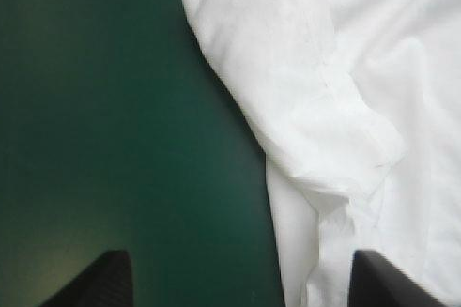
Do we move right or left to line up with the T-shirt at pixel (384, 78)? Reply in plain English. From what I can see, right.
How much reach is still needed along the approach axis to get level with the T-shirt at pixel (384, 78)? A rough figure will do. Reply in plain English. About 230 millimeters along the axis.
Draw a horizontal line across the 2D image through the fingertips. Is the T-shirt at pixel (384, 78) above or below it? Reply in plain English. The T-shirt at pixel (384, 78) appears above the fingertips in the 2D image.
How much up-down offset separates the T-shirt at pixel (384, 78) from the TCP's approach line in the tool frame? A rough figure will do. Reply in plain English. Nudge it 9 millimeters up.
